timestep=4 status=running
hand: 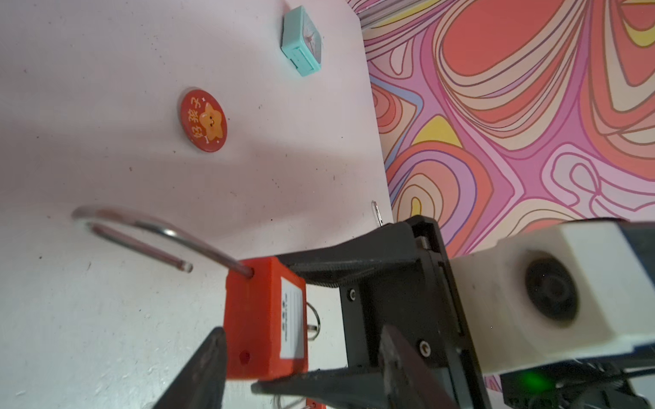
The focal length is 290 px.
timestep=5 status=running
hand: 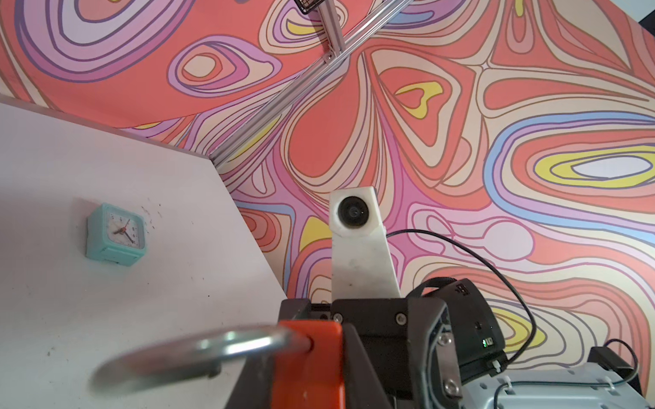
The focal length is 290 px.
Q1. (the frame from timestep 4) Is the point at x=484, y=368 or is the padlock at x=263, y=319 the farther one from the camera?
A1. The point at x=484, y=368.

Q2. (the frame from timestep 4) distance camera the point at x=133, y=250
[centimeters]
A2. 17.4 centimeters.

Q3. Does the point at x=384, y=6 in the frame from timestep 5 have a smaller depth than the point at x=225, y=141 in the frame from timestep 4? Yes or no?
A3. No.

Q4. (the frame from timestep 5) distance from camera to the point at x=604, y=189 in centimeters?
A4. 62.9 centimeters.

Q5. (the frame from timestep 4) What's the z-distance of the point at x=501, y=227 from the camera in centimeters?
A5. 70.6 centimeters.

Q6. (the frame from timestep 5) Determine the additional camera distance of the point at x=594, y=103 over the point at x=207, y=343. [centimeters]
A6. 56.8 centimeters.

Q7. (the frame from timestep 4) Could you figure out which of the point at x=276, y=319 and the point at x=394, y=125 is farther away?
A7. The point at x=394, y=125.

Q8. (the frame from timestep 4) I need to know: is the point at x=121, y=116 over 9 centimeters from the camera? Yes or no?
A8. Yes.

